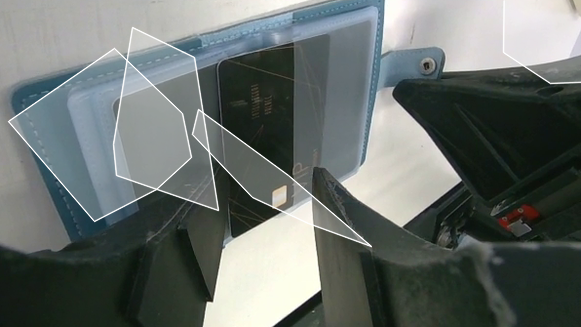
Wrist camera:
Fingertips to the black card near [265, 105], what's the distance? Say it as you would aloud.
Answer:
Three centimetres
